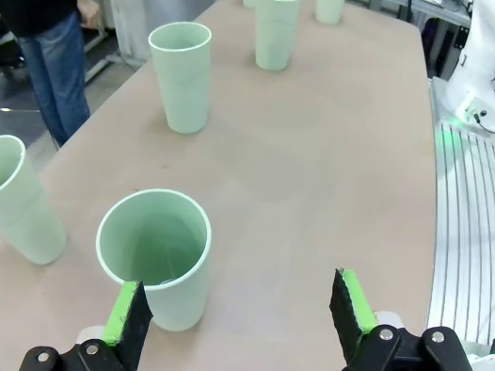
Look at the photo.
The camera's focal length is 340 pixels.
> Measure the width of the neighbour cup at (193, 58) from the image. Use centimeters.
About 7.6 cm across.
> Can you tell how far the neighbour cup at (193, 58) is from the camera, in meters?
It's about 0.438 m away.
